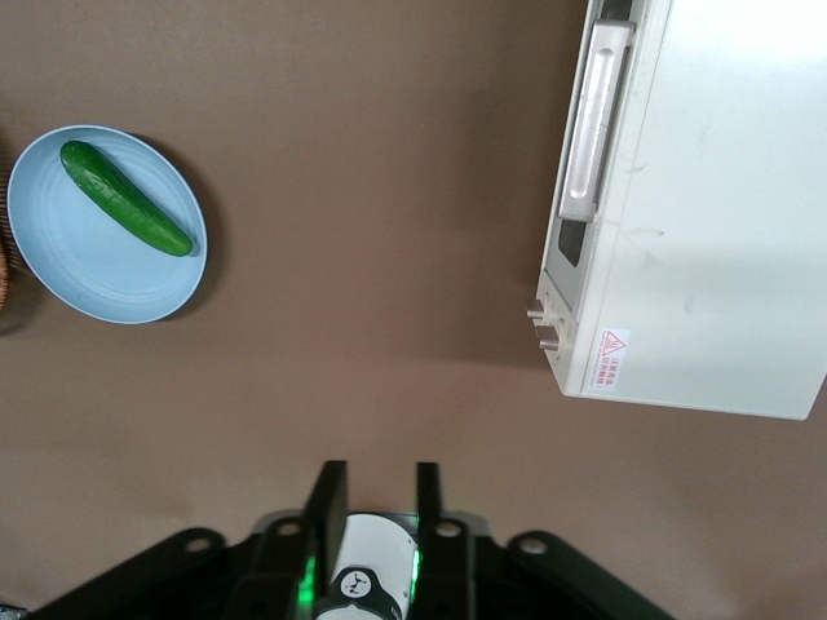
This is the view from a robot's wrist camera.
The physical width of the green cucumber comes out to 0.040m.
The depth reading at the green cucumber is 0.526m.
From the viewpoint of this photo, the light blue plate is 0.592m away.
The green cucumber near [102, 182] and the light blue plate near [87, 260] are 0.117m apart.
